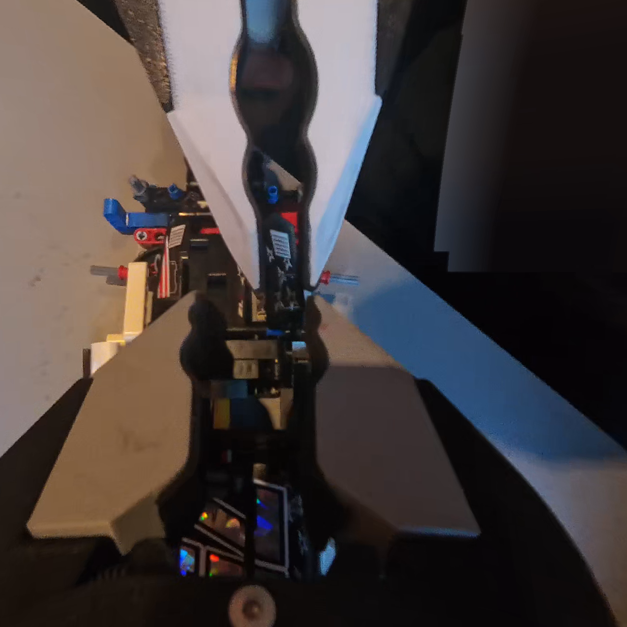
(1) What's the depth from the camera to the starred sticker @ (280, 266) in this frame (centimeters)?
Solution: Approximately 14.4 cm
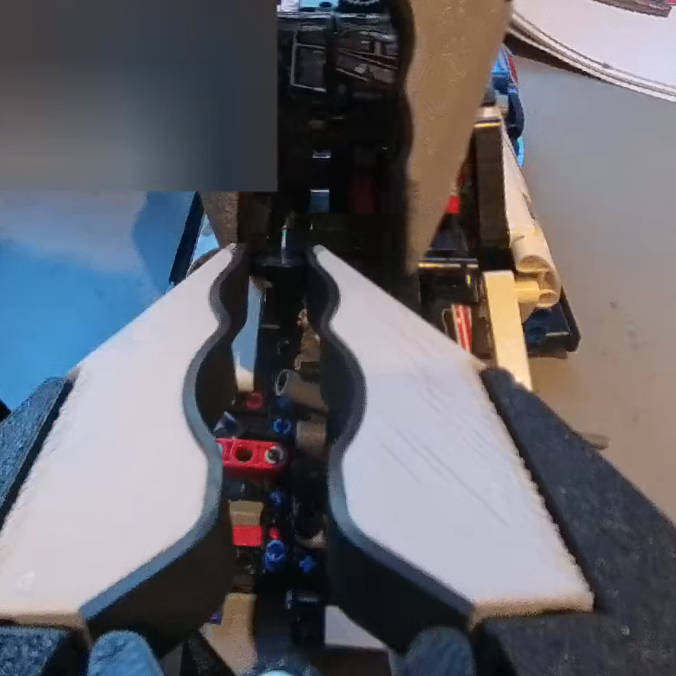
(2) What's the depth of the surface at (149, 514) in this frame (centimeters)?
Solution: Approximately 7.2 cm
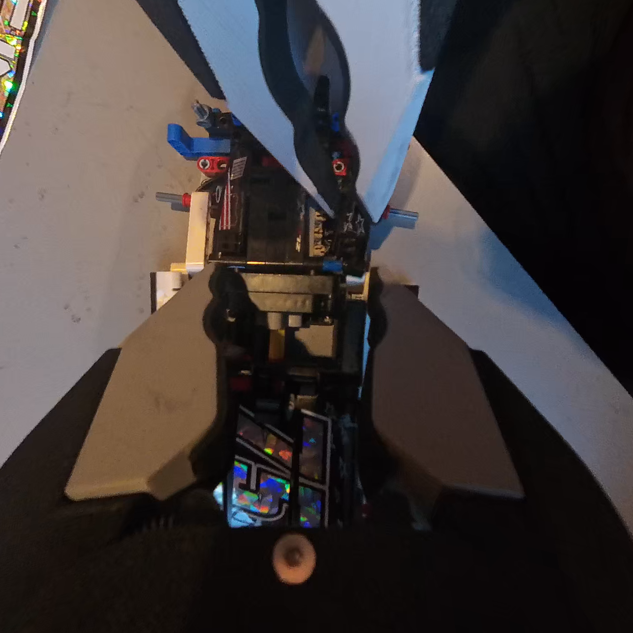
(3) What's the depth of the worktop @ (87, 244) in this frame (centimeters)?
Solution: Approximately 20.1 cm
